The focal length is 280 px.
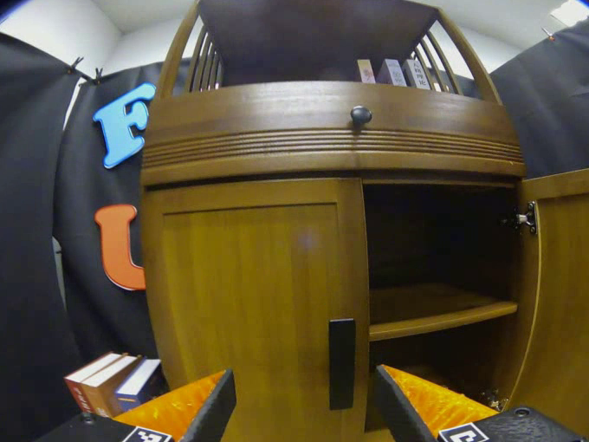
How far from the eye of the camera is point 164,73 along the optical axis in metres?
0.335

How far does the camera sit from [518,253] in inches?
12.40

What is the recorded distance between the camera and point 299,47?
0.598 meters

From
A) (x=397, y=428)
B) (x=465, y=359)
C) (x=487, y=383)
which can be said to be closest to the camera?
(x=397, y=428)

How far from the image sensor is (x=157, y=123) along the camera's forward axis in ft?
1.028

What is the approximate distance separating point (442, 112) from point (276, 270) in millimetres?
324

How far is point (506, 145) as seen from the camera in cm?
31.2

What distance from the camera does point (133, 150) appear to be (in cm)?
76.1

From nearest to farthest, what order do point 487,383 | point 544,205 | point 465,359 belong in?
point 544,205 < point 487,383 < point 465,359

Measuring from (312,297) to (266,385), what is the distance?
14.5cm

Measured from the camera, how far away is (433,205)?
630 millimetres

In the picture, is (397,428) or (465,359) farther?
(465,359)

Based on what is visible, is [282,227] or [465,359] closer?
[282,227]

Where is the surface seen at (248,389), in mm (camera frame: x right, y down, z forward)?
(-63, 239, 286)

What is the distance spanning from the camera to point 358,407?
28.3cm

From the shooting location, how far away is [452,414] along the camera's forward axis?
7.0 centimetres

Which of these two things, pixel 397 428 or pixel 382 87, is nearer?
pixel 397 428

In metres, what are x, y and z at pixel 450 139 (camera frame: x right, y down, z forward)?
(0.204, -0.130, 0.313)

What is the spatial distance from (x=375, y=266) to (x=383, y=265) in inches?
0.80

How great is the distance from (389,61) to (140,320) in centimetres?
105.5

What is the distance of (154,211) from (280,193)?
0.149 m

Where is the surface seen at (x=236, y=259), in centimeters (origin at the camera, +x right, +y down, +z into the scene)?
(-6.5, 4.7, 29.7)

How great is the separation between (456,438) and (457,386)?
1.964ft
